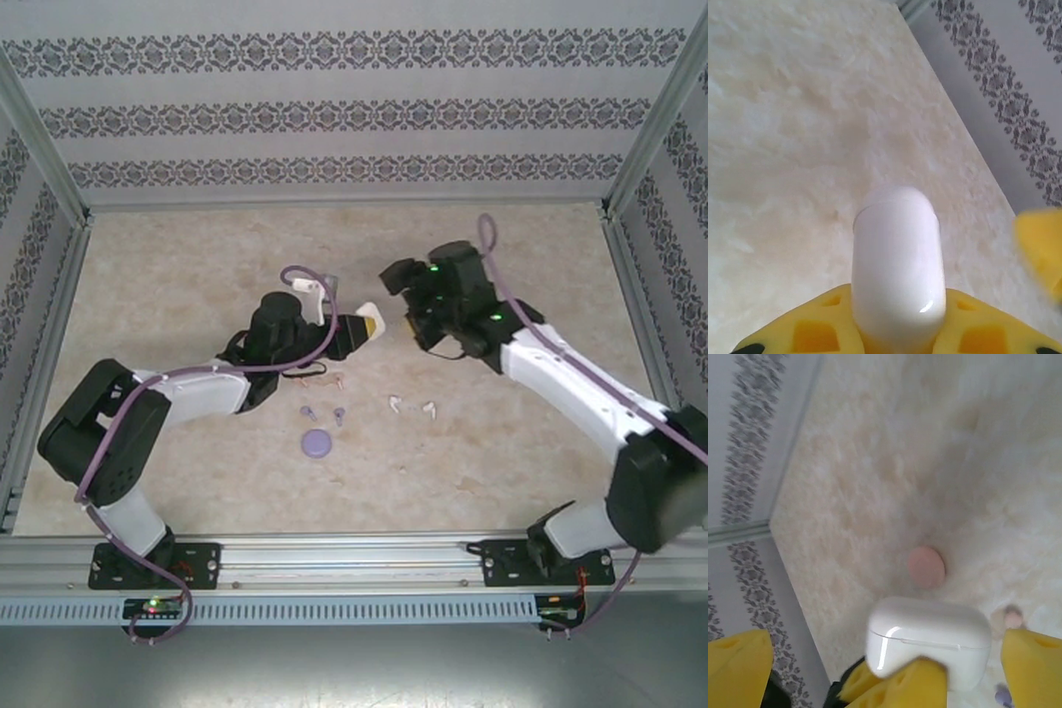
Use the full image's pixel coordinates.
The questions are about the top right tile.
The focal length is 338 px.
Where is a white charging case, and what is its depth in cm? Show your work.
Position in the image: (895, 261)
Edge pixels: (898, 186), (898, 350)
Size in the image = 350 - 186 = 164 px
Physical size ≈ 3.6 cm
Depth = focal length * physical size / size in the image = 338 * 3.6 / 164 = 7.4 cm
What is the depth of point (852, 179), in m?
0.326
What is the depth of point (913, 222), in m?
0.076
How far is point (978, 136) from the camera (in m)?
0.668
